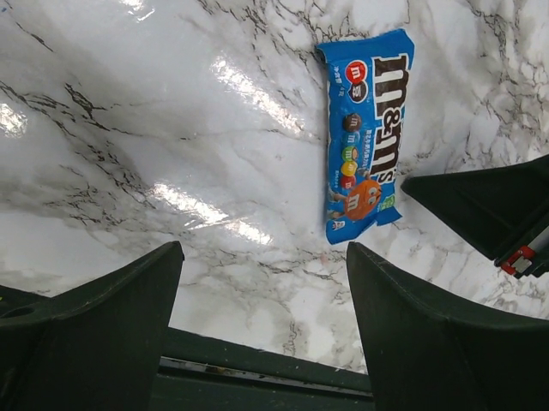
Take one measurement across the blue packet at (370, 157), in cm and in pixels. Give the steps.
Actual size ≈ 12.5 cm
Edges: (365, 39), (373, 223)
Size in pixels = √((373 - 365)² + (223 - 39)²) = 184 px
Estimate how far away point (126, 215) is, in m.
0.180
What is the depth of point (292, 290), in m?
0.262
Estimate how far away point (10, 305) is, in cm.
17.3
